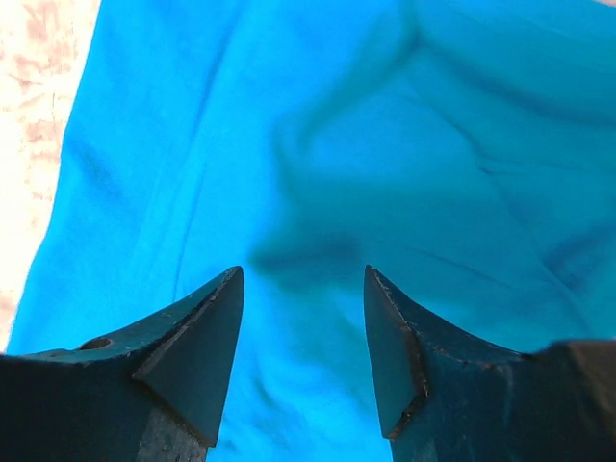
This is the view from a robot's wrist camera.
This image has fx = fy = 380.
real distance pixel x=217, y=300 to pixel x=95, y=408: 0.056 m.
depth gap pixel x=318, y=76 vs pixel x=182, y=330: 0.058 m.
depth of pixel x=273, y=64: 0.142 m.
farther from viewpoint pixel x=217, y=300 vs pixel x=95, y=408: Pixel x=217, y=300.
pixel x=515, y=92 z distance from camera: 0.139 m.
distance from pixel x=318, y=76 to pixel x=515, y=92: 0.073 m.
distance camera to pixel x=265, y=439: 0.207 m.
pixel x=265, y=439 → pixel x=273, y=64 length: 0.190 m.
